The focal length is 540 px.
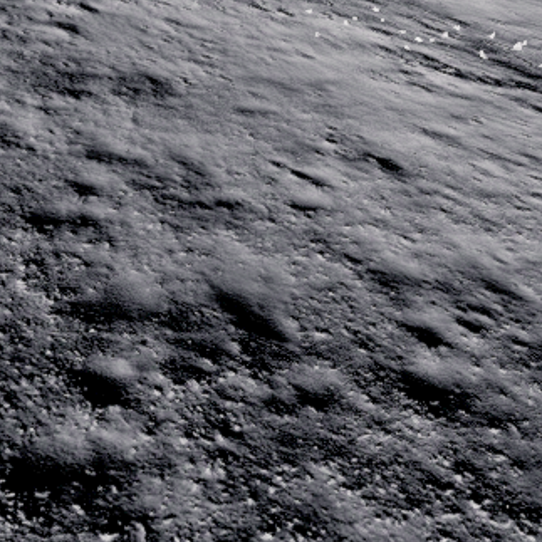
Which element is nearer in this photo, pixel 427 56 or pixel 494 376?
pixel 494 376

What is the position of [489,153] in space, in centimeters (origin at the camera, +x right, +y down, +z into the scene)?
(529, -286, 1230)

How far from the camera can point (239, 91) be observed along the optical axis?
43.3 feet

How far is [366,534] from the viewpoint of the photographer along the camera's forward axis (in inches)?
202

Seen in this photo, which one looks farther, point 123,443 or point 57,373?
point 57,373

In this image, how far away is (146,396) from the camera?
602cm

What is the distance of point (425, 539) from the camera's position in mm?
5143

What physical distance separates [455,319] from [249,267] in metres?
3.09

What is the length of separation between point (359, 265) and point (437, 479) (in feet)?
11.6

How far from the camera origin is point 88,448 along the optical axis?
5.49 m

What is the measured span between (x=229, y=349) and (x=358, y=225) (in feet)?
12.2

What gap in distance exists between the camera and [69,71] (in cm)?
1280

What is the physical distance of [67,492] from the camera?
5138 mm

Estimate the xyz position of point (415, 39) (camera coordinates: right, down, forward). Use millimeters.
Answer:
(5466, -8788, 18956)

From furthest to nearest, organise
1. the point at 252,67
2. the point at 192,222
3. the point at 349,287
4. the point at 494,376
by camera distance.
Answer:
the point at 252,67
the point at 192,222
the point at 349,287
the point at 494,376

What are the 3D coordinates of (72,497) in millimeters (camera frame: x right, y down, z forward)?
(-1678, 1908, 5109)

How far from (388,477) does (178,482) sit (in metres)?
2.04

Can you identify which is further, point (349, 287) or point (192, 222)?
point (192, 222)

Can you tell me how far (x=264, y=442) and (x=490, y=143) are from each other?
10205mm

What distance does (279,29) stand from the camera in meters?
17.6

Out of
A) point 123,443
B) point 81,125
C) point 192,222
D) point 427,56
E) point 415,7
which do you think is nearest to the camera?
point 123,443

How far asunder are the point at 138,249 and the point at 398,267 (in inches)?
157

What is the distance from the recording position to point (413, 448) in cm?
590
